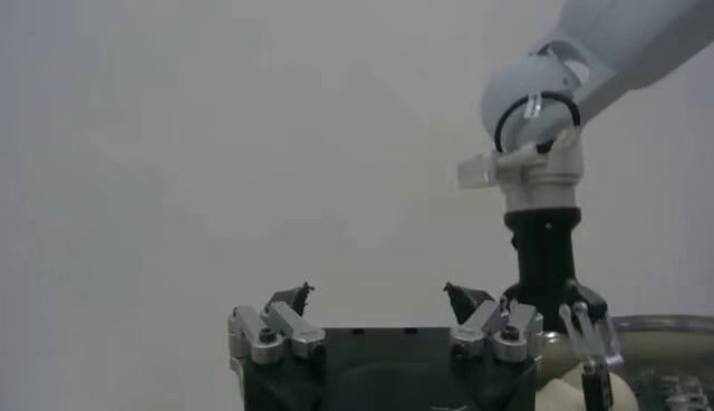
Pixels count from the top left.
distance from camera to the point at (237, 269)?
About 609 mm.
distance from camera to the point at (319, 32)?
About 623 mm.
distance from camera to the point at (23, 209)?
About 577 mm.
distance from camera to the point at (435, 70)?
About 643 mm.
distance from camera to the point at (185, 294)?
About 601 mm.
